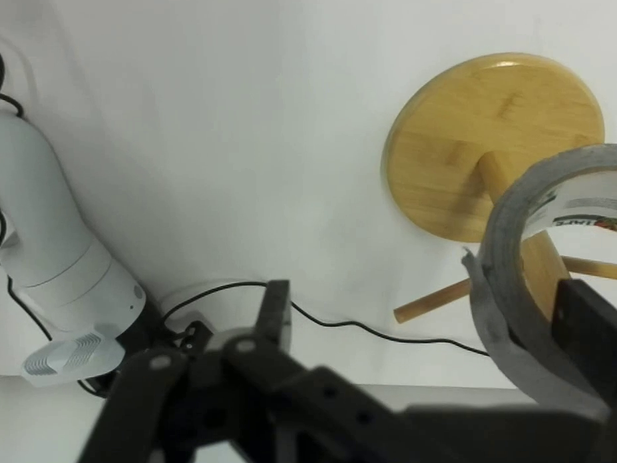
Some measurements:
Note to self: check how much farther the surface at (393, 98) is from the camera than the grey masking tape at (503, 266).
around 17.9 centimeters

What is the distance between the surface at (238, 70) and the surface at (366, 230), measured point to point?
around 17.7 centimeters

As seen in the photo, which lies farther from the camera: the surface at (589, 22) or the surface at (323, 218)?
the surface at (323, 218)

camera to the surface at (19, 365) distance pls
around 59.6 centimeters

